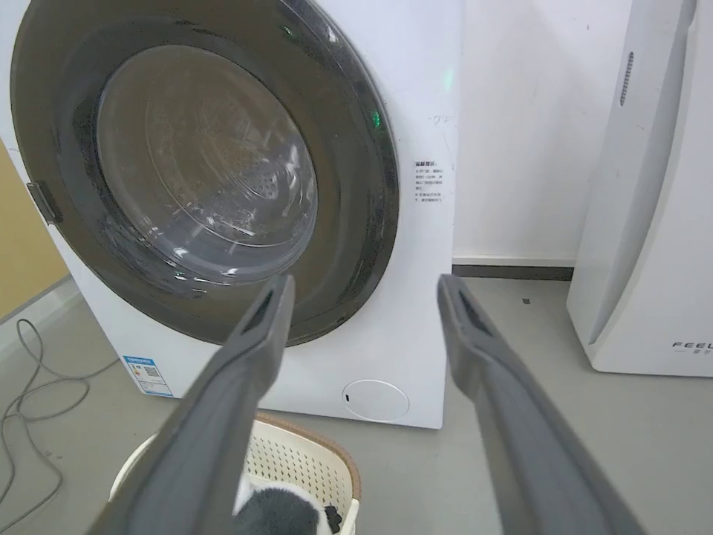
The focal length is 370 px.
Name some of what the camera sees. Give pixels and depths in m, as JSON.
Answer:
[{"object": "door", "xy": [359, 185], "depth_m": 0.383}]

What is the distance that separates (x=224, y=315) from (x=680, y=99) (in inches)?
26.45

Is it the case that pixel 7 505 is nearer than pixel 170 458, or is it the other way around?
pixel 170 458

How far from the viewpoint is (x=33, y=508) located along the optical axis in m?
0.602

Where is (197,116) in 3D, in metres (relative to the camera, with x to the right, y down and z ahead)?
(-0.200, -0.191, 0.457)

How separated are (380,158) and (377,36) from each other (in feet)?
0.360

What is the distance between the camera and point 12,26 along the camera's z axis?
0.399 m

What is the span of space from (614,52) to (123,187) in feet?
3.018

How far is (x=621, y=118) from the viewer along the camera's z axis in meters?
0.584

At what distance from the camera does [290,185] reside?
1.581 feet

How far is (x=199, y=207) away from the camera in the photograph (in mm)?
542

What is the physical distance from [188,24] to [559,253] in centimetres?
93.5

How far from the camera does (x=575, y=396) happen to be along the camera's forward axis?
69.0cm

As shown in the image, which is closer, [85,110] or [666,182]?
[85,110]

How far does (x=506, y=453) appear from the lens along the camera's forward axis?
6.3 cm

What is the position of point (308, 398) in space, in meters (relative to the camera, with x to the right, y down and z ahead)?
(-0.085, 0.232, 0.650)

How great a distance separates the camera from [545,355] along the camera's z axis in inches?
30.75

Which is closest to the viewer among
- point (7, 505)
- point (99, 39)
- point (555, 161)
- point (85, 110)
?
point (99, 39)
